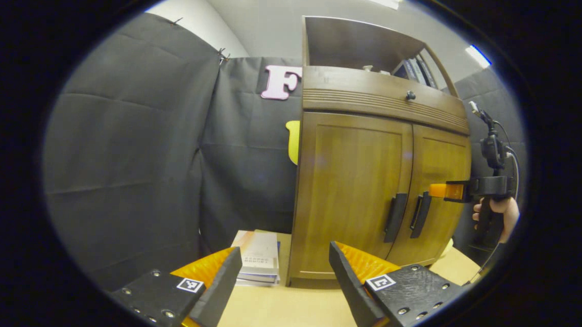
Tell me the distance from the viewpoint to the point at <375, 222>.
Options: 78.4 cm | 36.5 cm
36.5 cm
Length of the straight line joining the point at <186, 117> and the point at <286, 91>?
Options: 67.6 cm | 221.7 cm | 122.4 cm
67.6 cm
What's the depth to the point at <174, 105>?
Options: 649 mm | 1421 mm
649 mm
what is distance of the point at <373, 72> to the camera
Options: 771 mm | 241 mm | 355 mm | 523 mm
355 mm
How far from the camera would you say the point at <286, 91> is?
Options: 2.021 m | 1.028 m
1.028 m
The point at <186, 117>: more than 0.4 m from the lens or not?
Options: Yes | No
Yes
